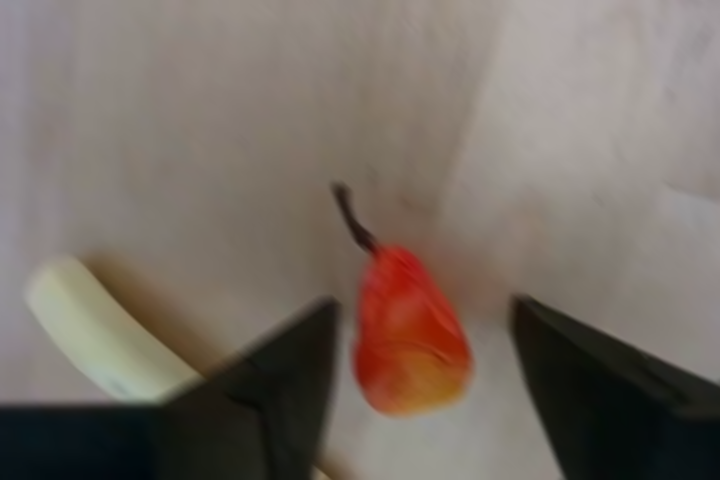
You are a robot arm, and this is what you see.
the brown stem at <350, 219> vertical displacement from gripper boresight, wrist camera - 25 mm up.
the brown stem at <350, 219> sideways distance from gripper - 18 mm left.
